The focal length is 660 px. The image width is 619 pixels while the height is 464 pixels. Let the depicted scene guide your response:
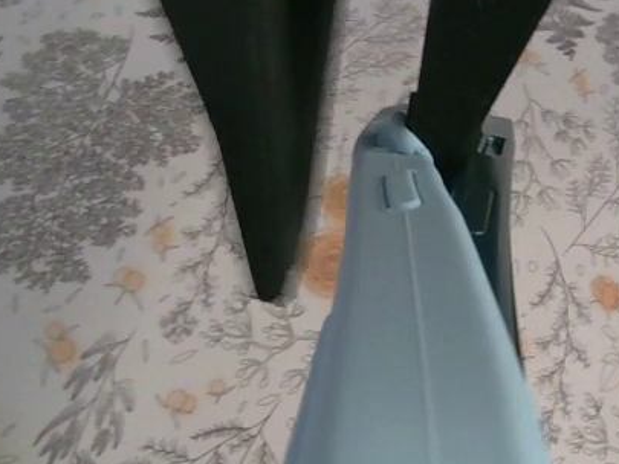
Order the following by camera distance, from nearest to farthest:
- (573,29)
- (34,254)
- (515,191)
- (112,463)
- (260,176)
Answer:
(260,176), (112,463), (34,254), (515,191), (573,29)

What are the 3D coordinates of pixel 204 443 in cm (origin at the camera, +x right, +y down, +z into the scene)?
(-5.1, 10.4, 32.9)

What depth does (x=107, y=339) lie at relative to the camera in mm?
345

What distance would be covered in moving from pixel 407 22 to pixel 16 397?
12.18 inches

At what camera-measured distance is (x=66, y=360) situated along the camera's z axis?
0.339m

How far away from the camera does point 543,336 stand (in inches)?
14.18

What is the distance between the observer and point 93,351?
0.342 meters

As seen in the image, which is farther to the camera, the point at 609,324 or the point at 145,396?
the point at 609,324

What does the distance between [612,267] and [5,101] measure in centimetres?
35.6

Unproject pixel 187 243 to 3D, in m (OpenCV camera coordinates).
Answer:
(-0.063, 0.007, 0.366)

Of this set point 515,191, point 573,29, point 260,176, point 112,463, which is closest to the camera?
point 260,176

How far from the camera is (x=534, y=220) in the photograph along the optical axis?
38.6 cm

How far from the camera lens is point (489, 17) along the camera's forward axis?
0.099m

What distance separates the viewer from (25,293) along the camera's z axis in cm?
35.0

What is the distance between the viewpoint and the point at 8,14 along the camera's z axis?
1.338 feet

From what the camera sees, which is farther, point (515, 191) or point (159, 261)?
point (515, 191)

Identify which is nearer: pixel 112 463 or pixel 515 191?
pixel 112 463

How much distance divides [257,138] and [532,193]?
0.311 metres

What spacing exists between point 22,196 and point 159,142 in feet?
0.245

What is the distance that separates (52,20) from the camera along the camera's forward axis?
408 millimetres

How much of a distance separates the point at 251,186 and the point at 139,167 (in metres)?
0.269

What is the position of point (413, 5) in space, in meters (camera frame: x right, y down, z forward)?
(0.069, -0.147, 0.435)

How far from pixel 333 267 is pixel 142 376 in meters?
0.112
